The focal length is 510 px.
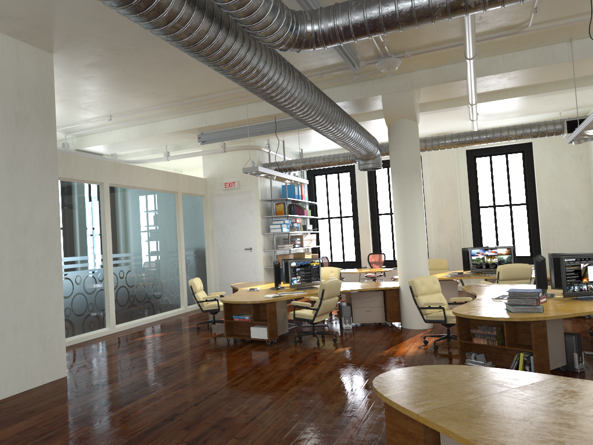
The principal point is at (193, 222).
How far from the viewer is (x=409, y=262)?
29.7 feet

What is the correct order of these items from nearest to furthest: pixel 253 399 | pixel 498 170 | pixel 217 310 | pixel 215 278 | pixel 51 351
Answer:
pixel 253 399, pixel 51 351, pixel 217 310, pixel 215 278, pixel 498 170

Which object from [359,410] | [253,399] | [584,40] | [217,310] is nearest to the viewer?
[359,410]

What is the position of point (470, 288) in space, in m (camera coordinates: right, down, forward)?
(4.44, 1.06, 8.24)

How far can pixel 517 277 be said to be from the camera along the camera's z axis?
938 centimetres

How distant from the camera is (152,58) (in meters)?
7.53

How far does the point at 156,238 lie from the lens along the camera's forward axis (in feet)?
39.6

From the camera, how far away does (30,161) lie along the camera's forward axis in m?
6.66

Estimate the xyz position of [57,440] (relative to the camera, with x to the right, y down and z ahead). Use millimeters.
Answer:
(-1232, 1957, 4622)

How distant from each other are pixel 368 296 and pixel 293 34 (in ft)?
20.8

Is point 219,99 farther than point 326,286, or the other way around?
point 219,99

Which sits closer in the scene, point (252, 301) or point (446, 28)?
point (446, 28)

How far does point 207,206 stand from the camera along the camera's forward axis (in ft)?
46.9

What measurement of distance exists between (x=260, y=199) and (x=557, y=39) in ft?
24.1

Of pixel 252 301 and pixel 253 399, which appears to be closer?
pixel 253 399

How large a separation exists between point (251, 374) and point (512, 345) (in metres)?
2.99

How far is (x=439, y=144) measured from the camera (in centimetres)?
1112

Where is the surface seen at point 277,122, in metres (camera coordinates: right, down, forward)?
(1.70, -2.04, 10.47)

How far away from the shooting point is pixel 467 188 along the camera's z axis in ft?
47.5

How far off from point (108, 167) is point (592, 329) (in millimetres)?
8889

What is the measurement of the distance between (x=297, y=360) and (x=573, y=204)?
10659mm

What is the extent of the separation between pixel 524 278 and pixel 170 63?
748cm

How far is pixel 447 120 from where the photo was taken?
12.9 m
